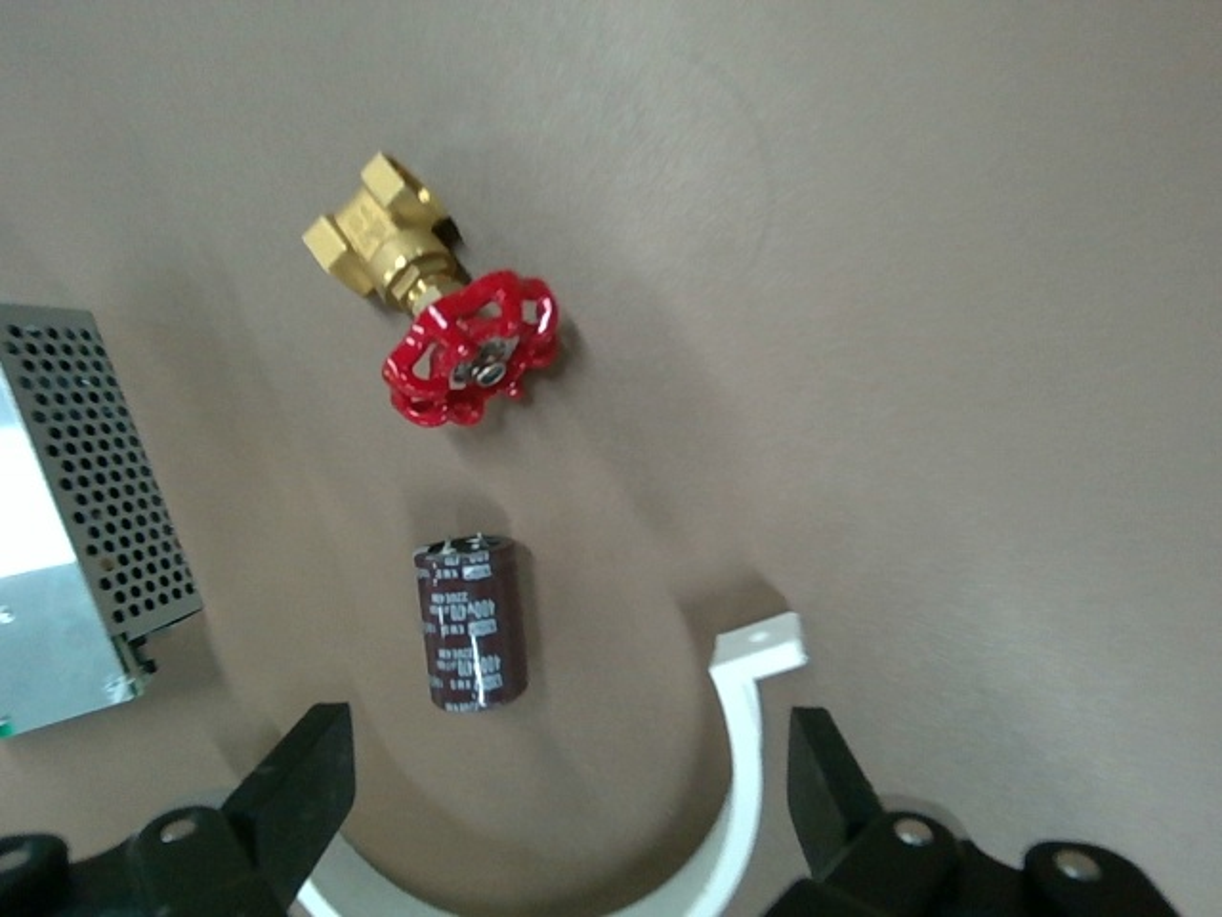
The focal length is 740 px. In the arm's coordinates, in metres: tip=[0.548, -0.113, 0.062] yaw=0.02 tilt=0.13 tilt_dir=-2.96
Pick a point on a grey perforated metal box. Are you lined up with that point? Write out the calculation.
Grey perforated metal box: at (75, 516)
Spot straight below the gripper: (613, 641)
Error right in the image ≈ -0.156 m
Error up in the image ≈ 0.045 m
Image right, in the arm's axes = (cos(yaw), sin(yaw)) = (cos(0.02), sin(0.02)) = (1.000, 0.020)
Image up, in the arm's axes = (-sin(yaw), cos(yaw)) = (-0.020, 1.000)
Move = error right × image right + error up × image up = -0.156 × (1.000, 0.020) + 0.045 × (-0.020, 1.000) = (-0.157, 0.042) m
New position = tip + move = (0.548, -0.113) + (-0.157, 0.042) = (0.391, -0.071) m
Distance to move = √((-0.157)² + 0.042²) = 0.163 m
Lined up (within 0.02 m)? 0.163 ≥ 0.02, so no
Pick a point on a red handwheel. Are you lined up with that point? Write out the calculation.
Red handwheel: at (451, 318)
Spot straight below the gripper: (613, 641)
Error right in the image ≈ -0.031 m
Error up in the image ≈ 0.097 m
Image right, in the arm's axes = (cos(yaw), sin(yaw)) = (cos(0.02), sin(0.02)) = (1.000, 0.020)
Image up, in the arm's axes = (-sin(yaw), cos(yaw)) = (-0.020, 1.000)
Move = error right × image right + error up × image up = -0.031 × (1.000, 0.020) + 0.097 × (-0.020, 1.000) = (-0.033, 0.096) m
New position = tip + move = (0.548, -0.113) + (-0.033, 0.096) = (0.515, -0.017) m
Distance to move = √((-0.033)² + 0.096²) = 0.102 m
Lined up (within 0.02 m)? 0.102 ≥ 0.02, so no
